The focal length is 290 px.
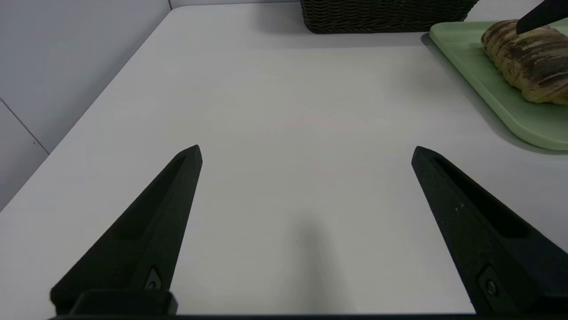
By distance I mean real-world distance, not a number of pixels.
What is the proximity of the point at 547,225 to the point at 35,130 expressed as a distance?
42.3 cm

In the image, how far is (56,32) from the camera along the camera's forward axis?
0.289 m

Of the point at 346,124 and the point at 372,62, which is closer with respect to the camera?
the point at 346,124

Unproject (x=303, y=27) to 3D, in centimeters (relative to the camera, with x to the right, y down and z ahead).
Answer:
(3.2, -21.2, 45.2)

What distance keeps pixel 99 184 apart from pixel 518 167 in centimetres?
34.3

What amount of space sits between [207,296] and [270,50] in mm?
332

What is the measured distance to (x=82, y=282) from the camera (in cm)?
6.2

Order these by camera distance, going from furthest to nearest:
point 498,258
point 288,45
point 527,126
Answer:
point 288,45 > point 527,126 > point 498,258

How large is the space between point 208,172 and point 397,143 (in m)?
0.167

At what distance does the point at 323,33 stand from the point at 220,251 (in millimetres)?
367

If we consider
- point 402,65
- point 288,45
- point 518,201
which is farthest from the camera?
point 288,45

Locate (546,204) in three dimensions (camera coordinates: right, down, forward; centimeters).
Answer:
(18.9, 3.1, 20.4)

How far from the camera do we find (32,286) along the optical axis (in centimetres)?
17.6

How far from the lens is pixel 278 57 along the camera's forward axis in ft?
1.251

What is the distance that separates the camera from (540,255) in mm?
68

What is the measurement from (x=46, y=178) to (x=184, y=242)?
0.490 ft

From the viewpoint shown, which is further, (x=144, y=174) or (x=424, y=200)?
(x=144, y=174)

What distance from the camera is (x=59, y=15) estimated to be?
0.294 m

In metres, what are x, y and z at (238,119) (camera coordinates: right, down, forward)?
(-0.046, -0.042, 0.288)

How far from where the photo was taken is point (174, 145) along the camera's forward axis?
0.263m

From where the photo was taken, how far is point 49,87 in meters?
0.279

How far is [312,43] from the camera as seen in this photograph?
409 millimetres
